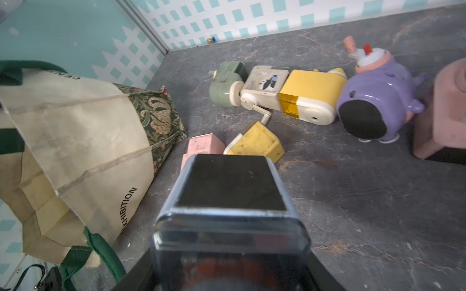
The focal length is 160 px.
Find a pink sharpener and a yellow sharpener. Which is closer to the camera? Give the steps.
Pink sharpener: at (206, 143), depth ≈ 29.2 cm
Yellow sharpener: at (311, 90), depth ≈ 24.8 cm
Compare the depths: 24.8 < 29.2
Answer: yellow sharpener
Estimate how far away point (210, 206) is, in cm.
6.3
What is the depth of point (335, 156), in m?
0.238
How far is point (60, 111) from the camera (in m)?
0.250
